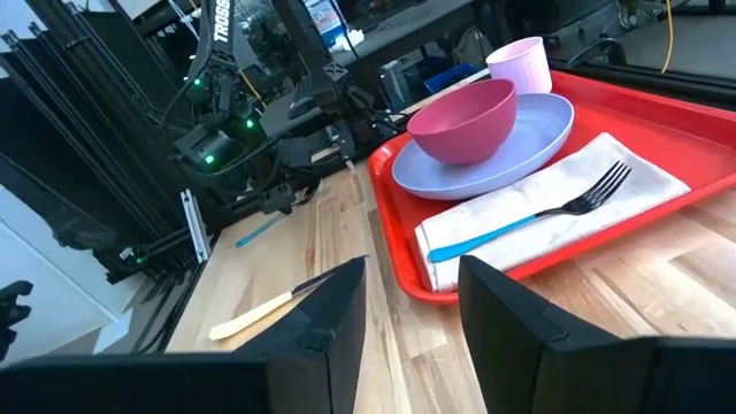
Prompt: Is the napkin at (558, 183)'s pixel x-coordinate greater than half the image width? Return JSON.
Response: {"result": "yes"}

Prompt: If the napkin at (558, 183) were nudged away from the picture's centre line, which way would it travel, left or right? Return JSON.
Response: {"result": "right"}

